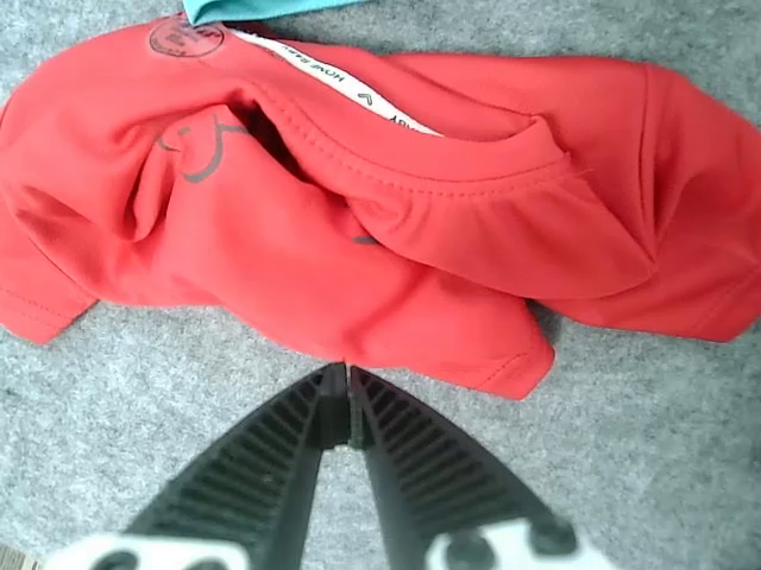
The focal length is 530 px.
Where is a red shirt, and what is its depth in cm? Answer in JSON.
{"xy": [356, 226], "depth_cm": 16.5}
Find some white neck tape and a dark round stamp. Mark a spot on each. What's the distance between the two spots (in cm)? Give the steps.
White neck tape: pixel (313, 73), depth: about 16.3 cm
Dark round stamp: pixel (186, 39), depth: about 17.3 cm
Gap in the image plane: about 4.4 cm
Depth gap = 17.3 - 16.3 = 1.0 cm
Distance = sqrt(gap in the image plane^2 + depth gap^2) = sqrt(4.4^2 + 1.0^2) = 4.5 cm
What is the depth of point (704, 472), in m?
0.214
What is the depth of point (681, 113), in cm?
17.0
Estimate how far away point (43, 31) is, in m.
0.205
